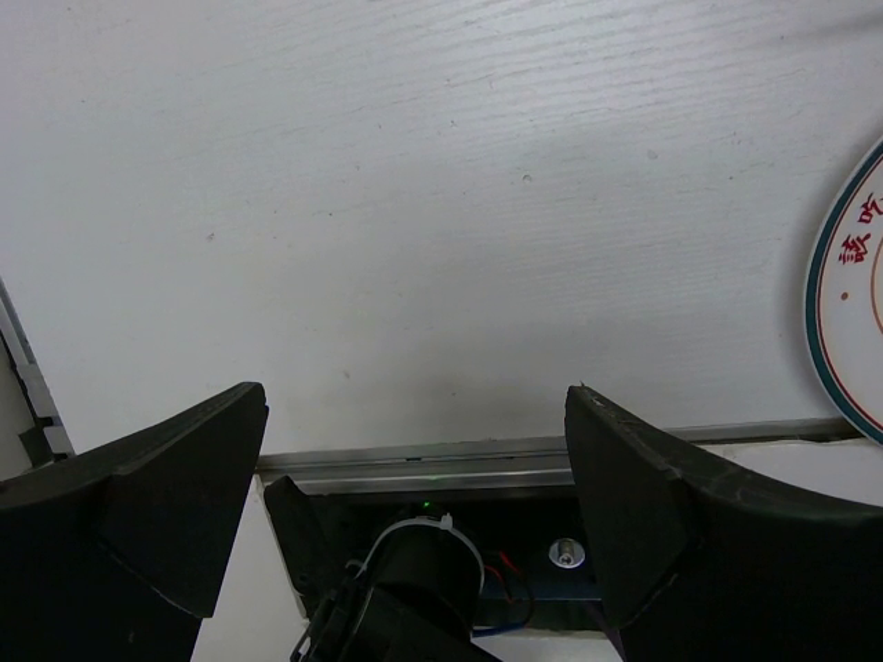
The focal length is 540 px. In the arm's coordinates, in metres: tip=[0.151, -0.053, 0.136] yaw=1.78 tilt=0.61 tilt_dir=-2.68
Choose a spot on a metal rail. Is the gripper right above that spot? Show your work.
Metal rail: pixel (523, 462)
Where the gripper would land: (468, 295)
Error right in the image ≈ 0.030 m
Error up in the image ≈ -0.092 m
Image right, in the arm's axes = (cos(yaw), sin(yaw)) = (cos(1.78), sin(1.78)) = (-0.208, 0.978)
Image up, in the arm's axes = (-sin(yaw), cos(yaw)) = (-0.978, -0.208)
Move = error right · image right + error up · image up = 0.030 · (-0.208, 0.978) + (-0.092) · (-0.978, -0.208) = (0.084, 0.048) m
Target = tip + move = (0.151, -0.053) + (0.084, 0.048) = (0.235, -0.005) m
Length of the move = √(0.084² + 0.048²) = 0.097 m
Lined up (within 0.02 m)? 0.097 ≥ 0.02, so no
